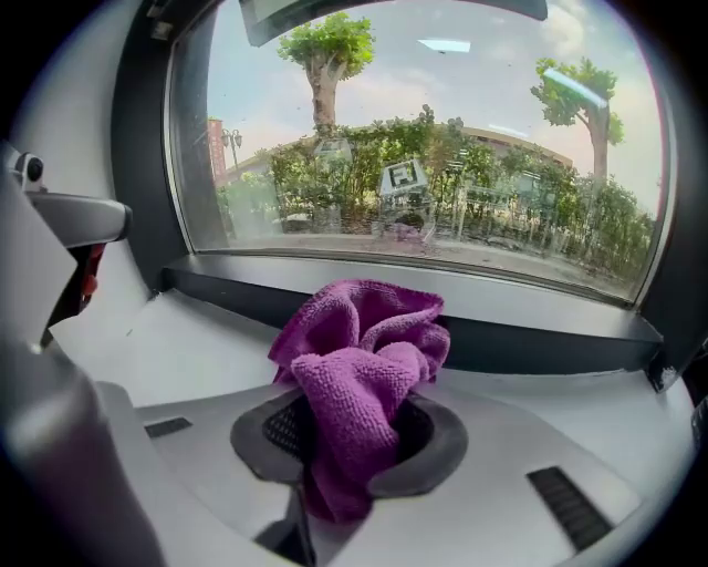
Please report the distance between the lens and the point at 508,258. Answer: 13.5 centimeters
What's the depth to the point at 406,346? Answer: 8.7 centimeters
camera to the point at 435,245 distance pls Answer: 15.8 centimeters
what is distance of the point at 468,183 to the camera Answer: 12.3 centimeters
